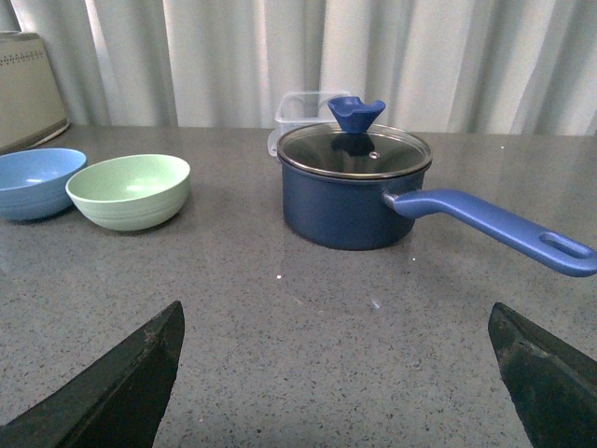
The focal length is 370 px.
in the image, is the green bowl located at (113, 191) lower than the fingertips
no

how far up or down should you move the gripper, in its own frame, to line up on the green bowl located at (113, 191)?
4.8 in down

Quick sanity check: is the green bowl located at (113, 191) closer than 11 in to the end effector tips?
no

